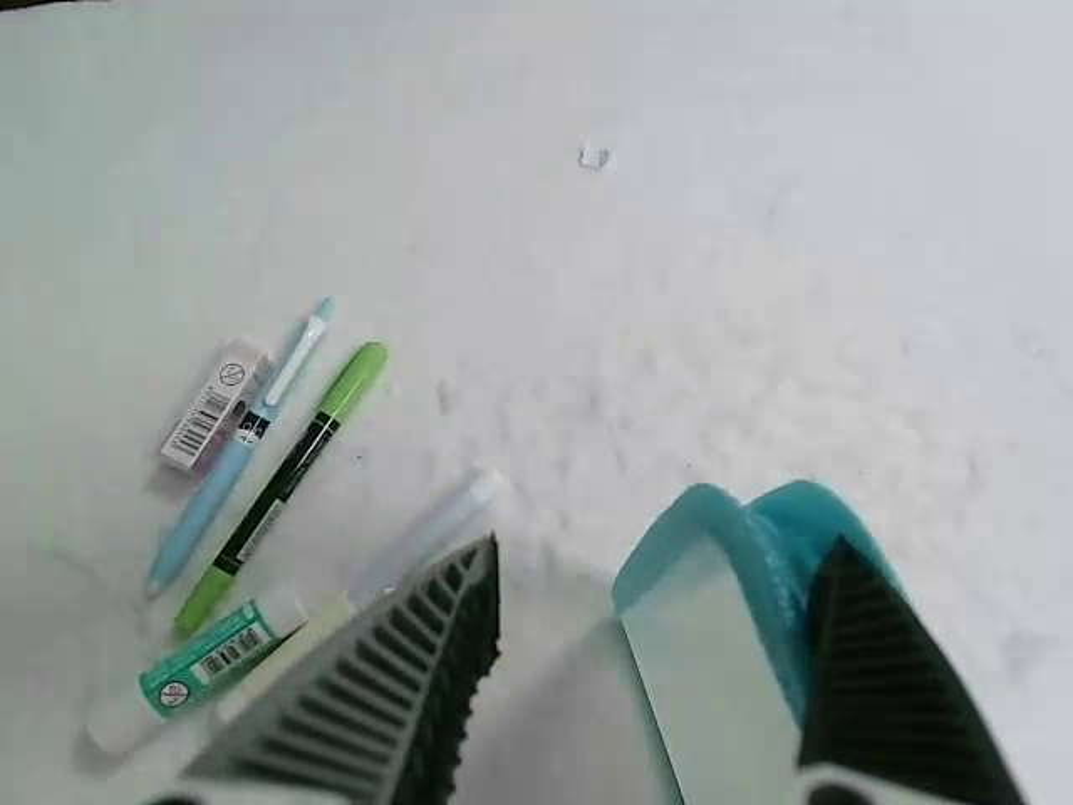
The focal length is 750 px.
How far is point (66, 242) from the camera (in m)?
0.34
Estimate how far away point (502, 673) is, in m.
0.29
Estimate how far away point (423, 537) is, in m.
0.30
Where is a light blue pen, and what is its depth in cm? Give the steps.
Pixel: (180, 544)
Edge pixels: (148, 593), (333, 307)
Span in the image = √((333 - 148)² + (593 - 307)²) = 341 px
Physical span ≈ 13.6 cm
Depth = focal length × physical span / span in the image = 750 × 13.6 / 341 = 29.9 cm
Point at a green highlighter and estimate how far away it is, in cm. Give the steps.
Pixel: (359, 373)
Edge pixels: (177, 633), (380, 344)
Span in the image = √((380 - 177)² + (633 - 344)²) = 353 px
Physical span ≈ 13.5 cm
Depth = focal length × physical span / span in the image = 750 × 13.5 / 353 = 28.7 cm
